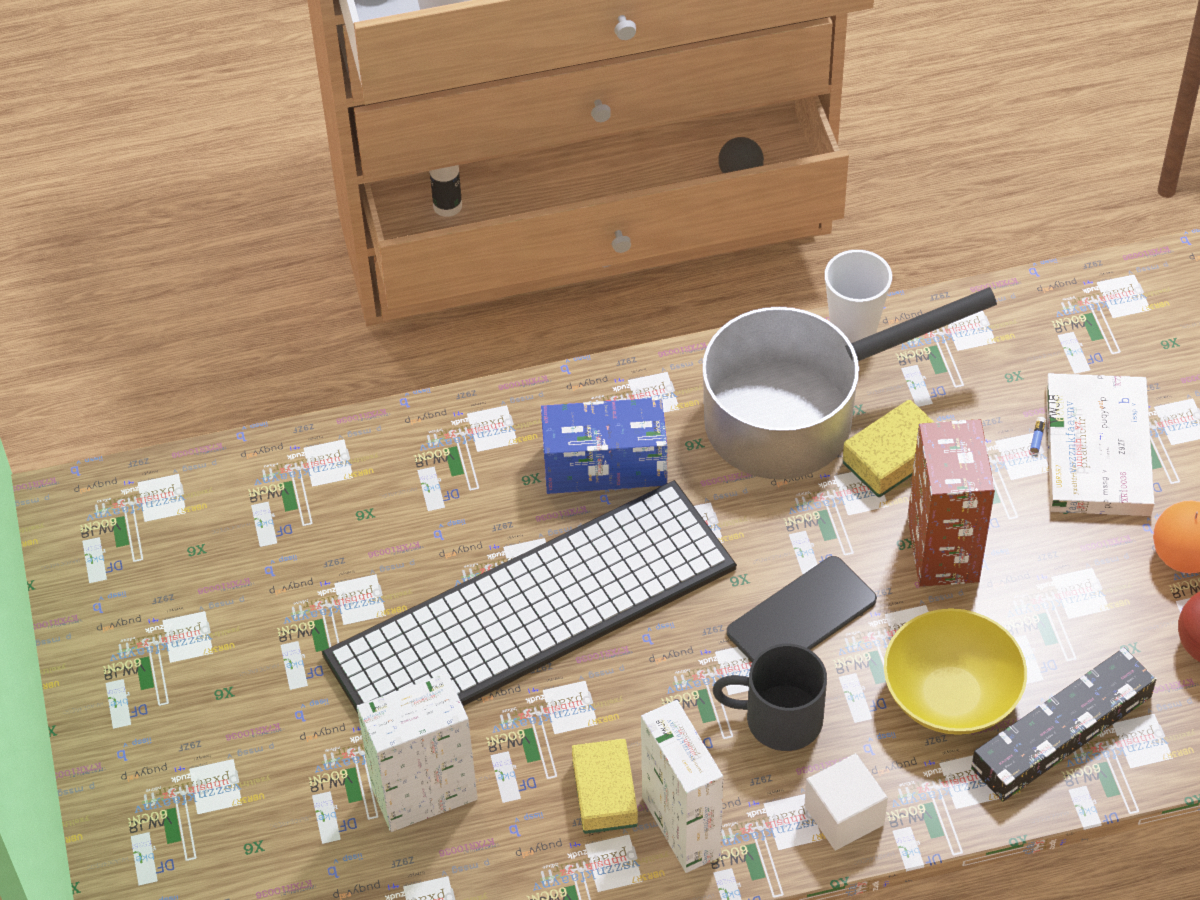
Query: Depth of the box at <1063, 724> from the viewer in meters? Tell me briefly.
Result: The camera is 2.8 m from the box at <1063, 724>.
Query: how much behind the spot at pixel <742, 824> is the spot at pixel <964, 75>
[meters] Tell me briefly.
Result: The gap is 1.6 m.
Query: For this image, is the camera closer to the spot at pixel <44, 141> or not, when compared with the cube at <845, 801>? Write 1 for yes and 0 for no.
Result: 0
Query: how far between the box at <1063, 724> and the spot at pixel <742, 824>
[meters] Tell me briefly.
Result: About 0.3 m, straight-line.
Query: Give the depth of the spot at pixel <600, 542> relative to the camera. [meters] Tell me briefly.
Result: It's about 3.0 m away.
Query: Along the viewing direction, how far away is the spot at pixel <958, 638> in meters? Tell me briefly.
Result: It's about 2.9 m away.
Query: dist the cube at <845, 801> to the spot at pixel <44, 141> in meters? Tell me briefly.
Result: The distance is about 2.2 m.
